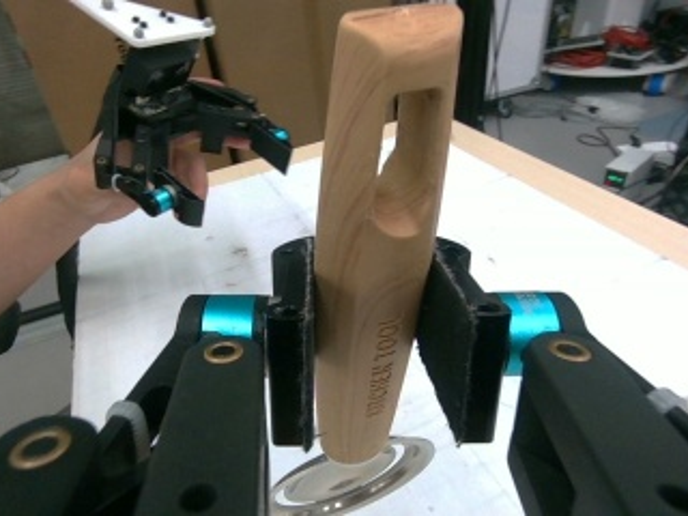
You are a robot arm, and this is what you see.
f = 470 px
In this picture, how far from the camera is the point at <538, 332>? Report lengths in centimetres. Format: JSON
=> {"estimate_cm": 8}
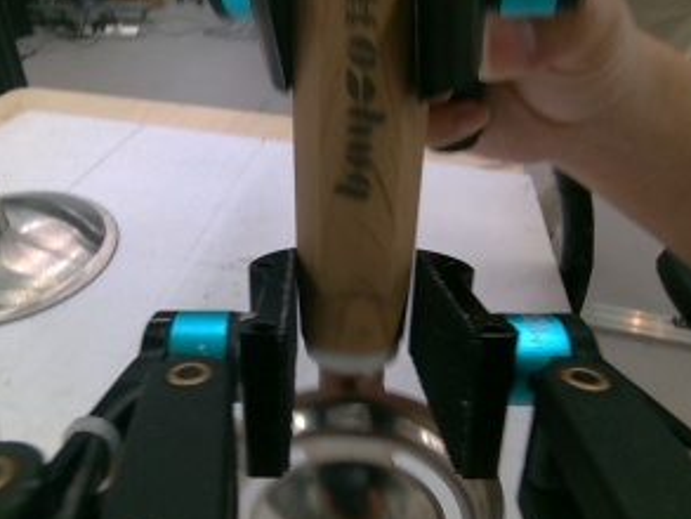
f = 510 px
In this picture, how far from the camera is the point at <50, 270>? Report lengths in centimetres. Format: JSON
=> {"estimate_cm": 31}
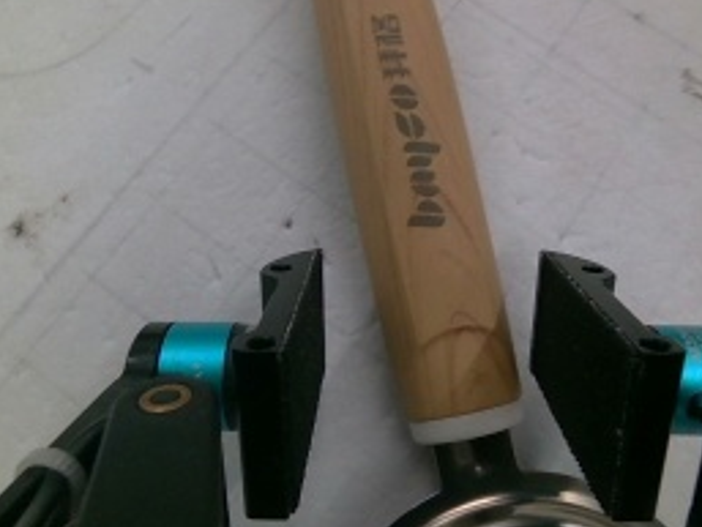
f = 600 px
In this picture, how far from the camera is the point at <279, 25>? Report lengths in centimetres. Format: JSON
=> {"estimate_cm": 13}
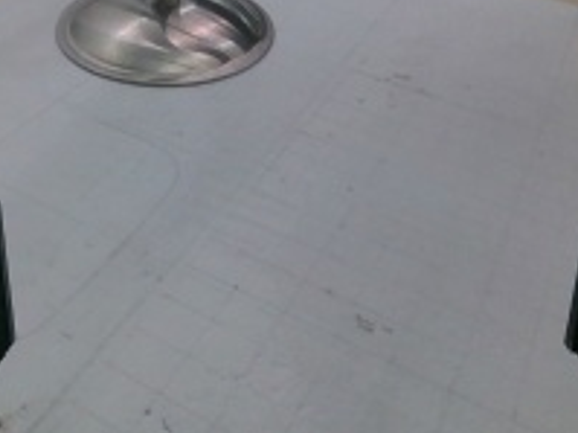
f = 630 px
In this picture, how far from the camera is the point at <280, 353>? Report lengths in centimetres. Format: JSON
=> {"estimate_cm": 25}
